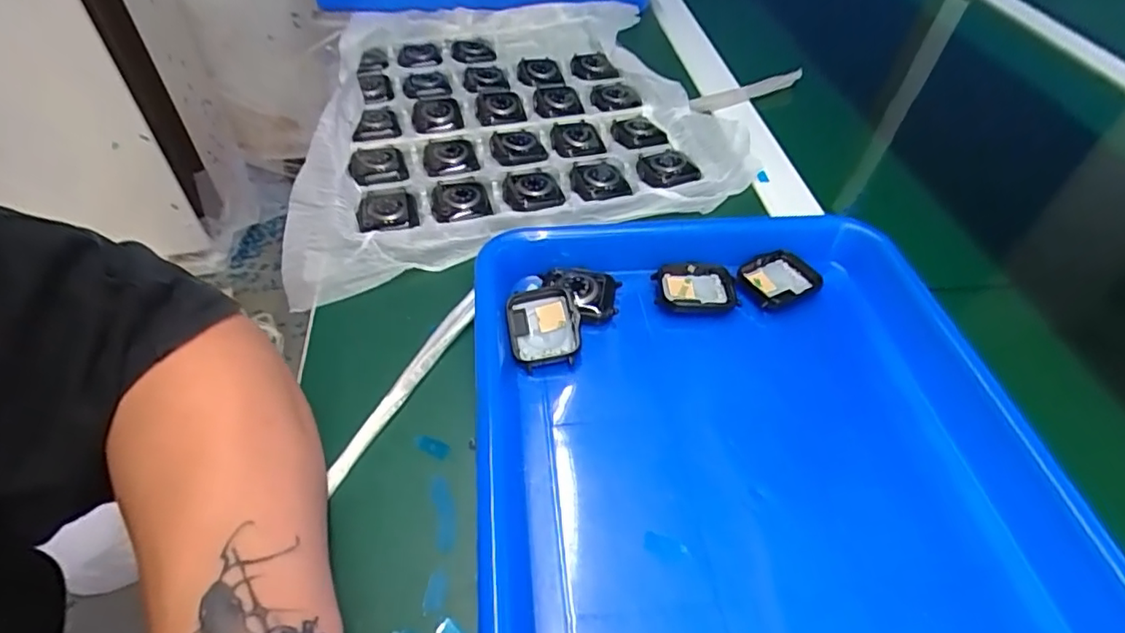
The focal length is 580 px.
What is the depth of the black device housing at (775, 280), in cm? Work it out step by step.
Opposite edges: (755, 299), (806, 262)
Physical span ≈ 3.8 cm
Span in the image = √((806 - 755)² + (299 - 262)²) = 63 px
Distance from the camera = focal length · physical span / span in the image = 580 · 3.8 / 63 = 35.0 cm
